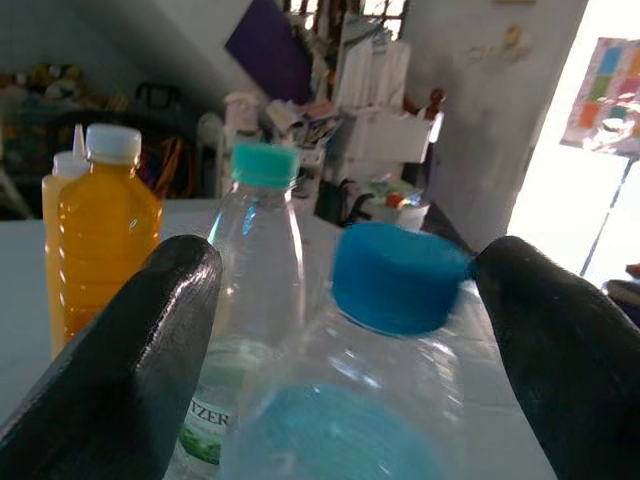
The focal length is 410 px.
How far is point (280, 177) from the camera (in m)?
0.19
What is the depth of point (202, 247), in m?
0.09
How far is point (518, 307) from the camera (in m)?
0.08
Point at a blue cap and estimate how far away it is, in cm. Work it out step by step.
Position in the image: (395, 275)
Opposite edges: (333, 264), (456, 297)
Apparent size = √((456 − 333)² + (297 − 264)²) = 127 px
Real size ≈ 2.7 cm
Distance = focal length × real size / apparent size = 410 × 2.7 / 127 = 8.7 cm
